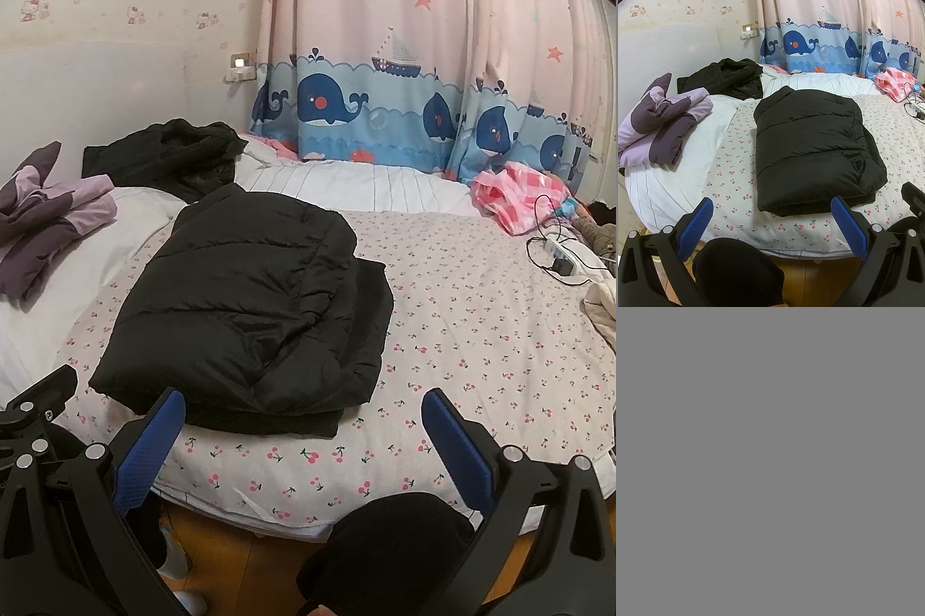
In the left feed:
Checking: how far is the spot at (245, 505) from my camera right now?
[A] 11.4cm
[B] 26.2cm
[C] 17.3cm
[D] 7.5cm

B

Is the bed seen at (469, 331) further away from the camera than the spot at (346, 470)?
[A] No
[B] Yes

B

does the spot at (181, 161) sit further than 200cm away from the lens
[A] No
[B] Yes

A

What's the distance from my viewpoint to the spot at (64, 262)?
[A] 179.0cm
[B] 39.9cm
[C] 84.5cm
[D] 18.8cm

B

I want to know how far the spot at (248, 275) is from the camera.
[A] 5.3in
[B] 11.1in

B

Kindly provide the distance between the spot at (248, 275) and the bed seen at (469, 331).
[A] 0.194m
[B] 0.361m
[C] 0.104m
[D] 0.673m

B

